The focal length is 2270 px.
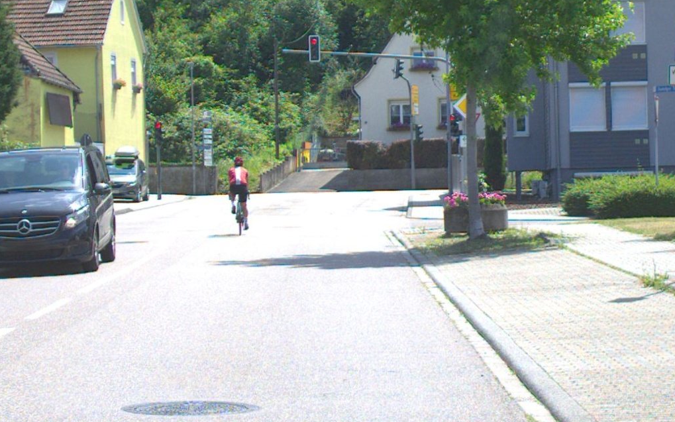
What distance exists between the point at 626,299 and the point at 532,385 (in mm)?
7437

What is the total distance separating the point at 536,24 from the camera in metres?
37.3

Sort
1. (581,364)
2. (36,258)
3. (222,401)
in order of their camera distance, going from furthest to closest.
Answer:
(36,258), (581,364), (222,401)

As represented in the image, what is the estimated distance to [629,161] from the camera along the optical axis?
70.4m

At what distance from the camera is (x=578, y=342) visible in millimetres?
18615

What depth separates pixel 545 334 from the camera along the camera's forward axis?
1943cm

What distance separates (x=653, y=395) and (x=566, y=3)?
2311 cm

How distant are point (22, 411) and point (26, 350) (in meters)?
4.42

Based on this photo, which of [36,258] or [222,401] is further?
[36,258]

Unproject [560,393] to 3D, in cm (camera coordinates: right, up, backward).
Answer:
(145, -117, -1475)

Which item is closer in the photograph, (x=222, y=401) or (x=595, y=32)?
(x=222, y=401)

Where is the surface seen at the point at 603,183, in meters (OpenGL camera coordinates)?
(6.91, 0.71, -58.86)

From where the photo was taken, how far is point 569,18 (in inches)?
1432

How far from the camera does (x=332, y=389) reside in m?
15.2

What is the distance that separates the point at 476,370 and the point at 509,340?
2.35 meters

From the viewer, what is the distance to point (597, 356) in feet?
56.2

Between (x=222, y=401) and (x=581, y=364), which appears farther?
(x=581, y=364)

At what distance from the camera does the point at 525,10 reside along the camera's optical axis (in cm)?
3605

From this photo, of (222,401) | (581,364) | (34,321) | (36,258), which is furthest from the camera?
(36,258)

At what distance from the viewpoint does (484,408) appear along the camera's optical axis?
46.8 ft

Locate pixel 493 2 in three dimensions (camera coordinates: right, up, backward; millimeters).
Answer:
(2489, 3305, -36249)

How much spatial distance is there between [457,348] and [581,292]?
6.48 meters

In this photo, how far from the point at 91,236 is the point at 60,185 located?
4.31 feet
